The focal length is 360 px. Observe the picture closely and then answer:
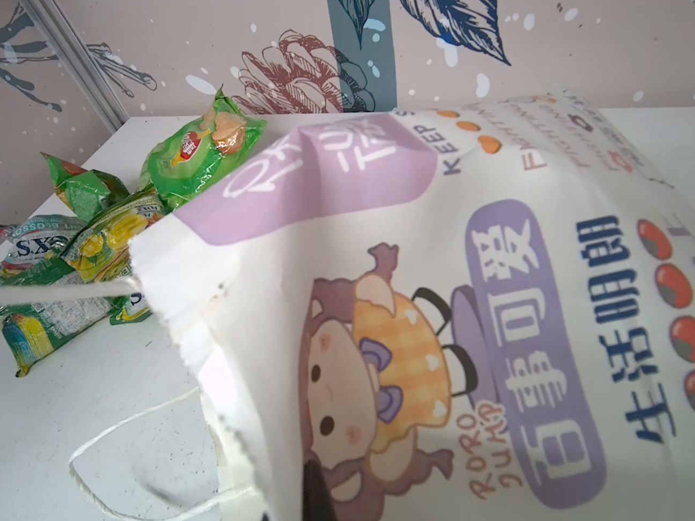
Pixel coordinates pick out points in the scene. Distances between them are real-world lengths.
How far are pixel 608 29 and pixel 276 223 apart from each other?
49.7 centimetres

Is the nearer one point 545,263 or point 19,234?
point 545,263

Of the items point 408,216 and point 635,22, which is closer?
point 408,216

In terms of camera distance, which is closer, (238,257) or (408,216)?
(238,257)

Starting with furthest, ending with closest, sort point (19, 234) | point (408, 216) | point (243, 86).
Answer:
1. point (243, 86)
2. point (19, 234)
3. point (408, 216)

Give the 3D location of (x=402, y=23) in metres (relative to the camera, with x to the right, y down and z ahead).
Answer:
(0.066, -0.283, 0.485)

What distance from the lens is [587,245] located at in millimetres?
131

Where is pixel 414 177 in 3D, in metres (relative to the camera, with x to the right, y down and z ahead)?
(0.022, -0.026, 0.127)

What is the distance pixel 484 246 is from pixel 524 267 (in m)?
0.014

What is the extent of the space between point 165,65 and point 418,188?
2.344 feet

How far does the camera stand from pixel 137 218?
15.74 inches

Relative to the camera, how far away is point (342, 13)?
49.8 centimetres

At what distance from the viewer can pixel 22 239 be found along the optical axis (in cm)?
41.4

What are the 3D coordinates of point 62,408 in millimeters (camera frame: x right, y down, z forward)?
(-302, 147, 341)

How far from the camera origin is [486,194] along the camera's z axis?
13.5cm

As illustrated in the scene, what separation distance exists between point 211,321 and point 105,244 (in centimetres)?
40.7

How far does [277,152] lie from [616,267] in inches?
4.47

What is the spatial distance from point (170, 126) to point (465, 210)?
0.711 m

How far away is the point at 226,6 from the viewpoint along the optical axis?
0.537 meters

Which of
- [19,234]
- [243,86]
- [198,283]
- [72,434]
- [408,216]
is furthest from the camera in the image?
[243,86]

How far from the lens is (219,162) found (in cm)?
44.2

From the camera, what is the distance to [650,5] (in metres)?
0.408

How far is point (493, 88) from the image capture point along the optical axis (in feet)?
1.657
